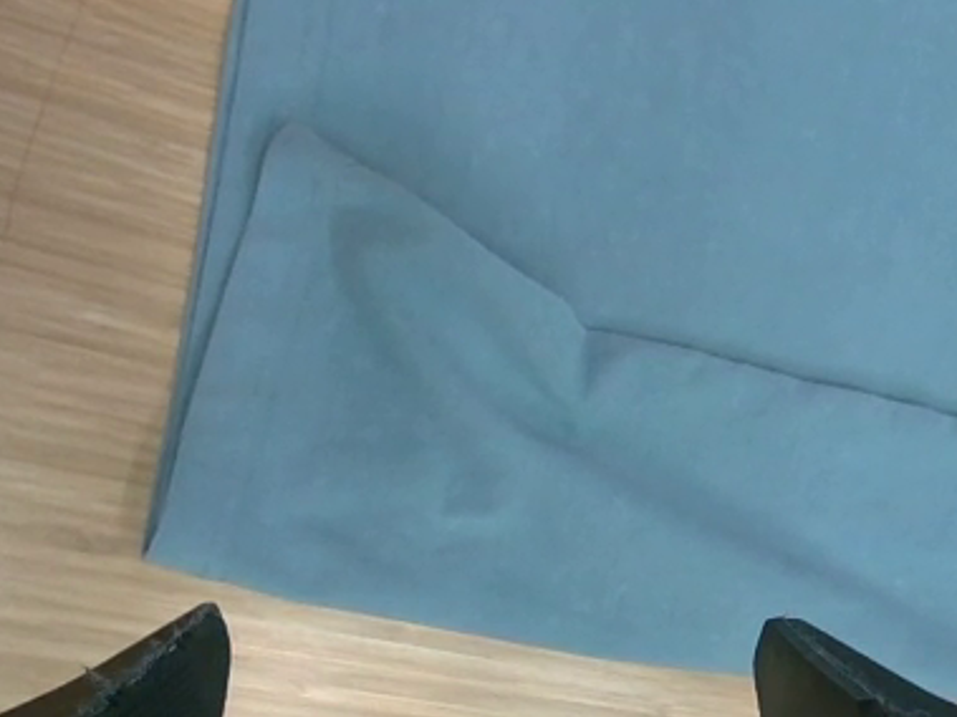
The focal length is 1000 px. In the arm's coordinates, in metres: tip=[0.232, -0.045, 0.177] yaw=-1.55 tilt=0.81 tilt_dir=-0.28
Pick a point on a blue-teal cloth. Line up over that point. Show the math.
Blue-teal cloth: pixel (690, 266)
Where the gripper would land: (349, 507)
Error right in the picture ≈ 0.114 m
Error up in the picture ≈ 0.077 m
Picture right, in the arm's axes = (cos(yaw), sin(yaw)) = (cos(-1.55), sin(-1.55)) = (0.021, -1.000)
Picture up, in the arm's axes = (-sin(yaw), cos(yaw)) = (1.000, 0.021)
Move = error right × picture right + error up × picture up = 0.114 × (0.021, -1.000) + 0.077 × (1.000, 0.021) = (0.079, -0.112) m
Goal = tip + move = (0.232, -0.045) + (0.079, -0.112) = (0.311, -0.157) m
Distance to move = √(0.079² + (-0.112)²) = 0.137 m
Lined up before the move (within 0.02 m)? 0.137 ≥ 0.02, so no
